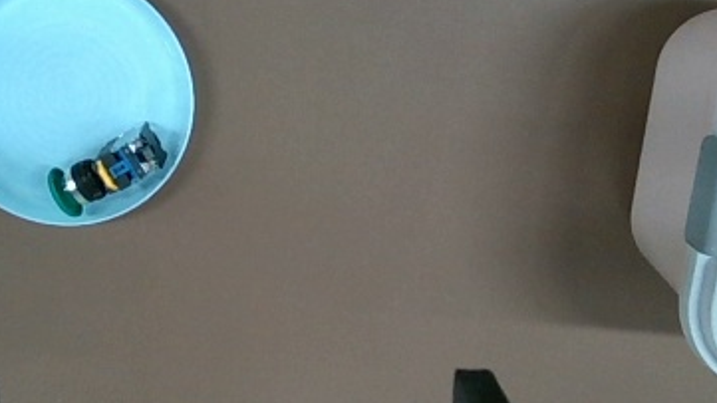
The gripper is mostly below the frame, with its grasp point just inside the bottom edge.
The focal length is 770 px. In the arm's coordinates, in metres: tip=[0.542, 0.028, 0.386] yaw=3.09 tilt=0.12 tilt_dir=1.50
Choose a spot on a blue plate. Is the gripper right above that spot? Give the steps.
Blue plate: at (56, 60)
Spot straight below the gripper: (267, 73)
Offset right in the picture ~ -0.148 m
Offset up in the picture ~ 0.012 m
Picture right, in the arm's axes = (cos(yaw), sin(yaw)) = (cos(3.09), sin(3.09)) = (-0.999, 0.052)
Picture up, in the arm's axes = (-sin(yaw), cos(yaw)) = (-0.052, -0.999)
Move = offset right * picture right + offset up * picture up = -0.148 * (-0.999, 0.052) + 0.012 * (-0.052, -0.999) = (0.147, -0.020) m
New position = tip + move = (0.542, 0.028) + (0.147, -0.020) = (0.689, 0.008) m
Length of the move = sqrt(0.147**2 + (-0.020)**2) = 0.148 m
Lined up (within 0.02 m)? 0.148 >= 0.02, so no
